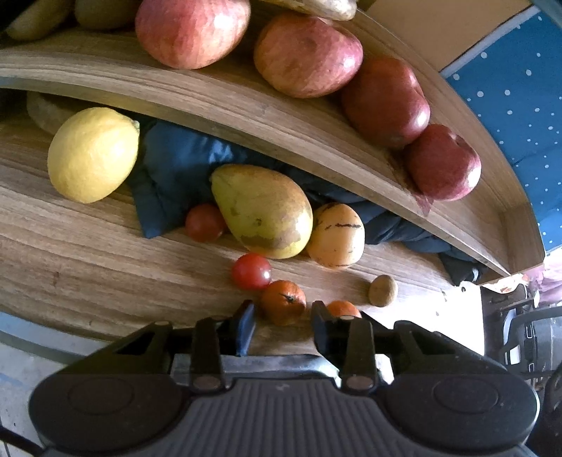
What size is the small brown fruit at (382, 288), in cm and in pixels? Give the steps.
Real size ≈ 2.9 cm
Edges: (382, 274), (382, 307)
Apparent size = 307 - 274 = 33 px
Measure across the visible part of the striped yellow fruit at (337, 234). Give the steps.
Real size ≈ 4.6 cm
Edges: (330, 267), (344, 204)
Apparent size = sqrt((344 - 330)^2 + (267 - 204)^2) = 65 px
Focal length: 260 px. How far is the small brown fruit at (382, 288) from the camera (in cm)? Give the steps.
Distance from the camera = focal length * real size / apparent size = 260 * 2.9 / 33 = 22.8 cm
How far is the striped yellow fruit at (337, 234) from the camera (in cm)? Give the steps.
Distance from the camera = focal length * real size / apparent size = 260 * 4.6 / 65 = 18.4 cm
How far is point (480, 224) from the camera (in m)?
0.262
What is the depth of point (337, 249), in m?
0.175
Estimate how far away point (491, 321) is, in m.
1.307
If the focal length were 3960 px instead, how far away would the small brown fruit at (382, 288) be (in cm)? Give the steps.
Distance from the camera = focal length * real size / apparent size = 3960 * 2.9 / 33 = 348.0 cm
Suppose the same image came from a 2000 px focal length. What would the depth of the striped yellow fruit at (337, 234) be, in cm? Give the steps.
Distance from the camera = focal length * real size / apparent size = 2000 * 4.6 / 65 = 141.5 cm
